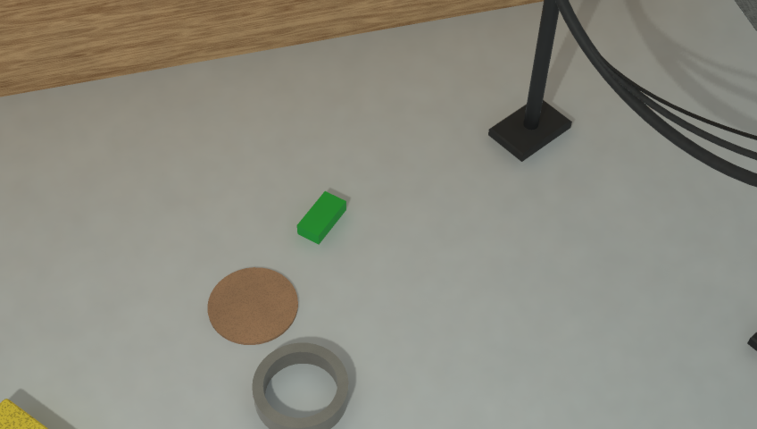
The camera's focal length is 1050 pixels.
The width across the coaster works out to 4 in.
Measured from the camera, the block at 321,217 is 48 in away.
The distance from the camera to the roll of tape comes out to 44 in.
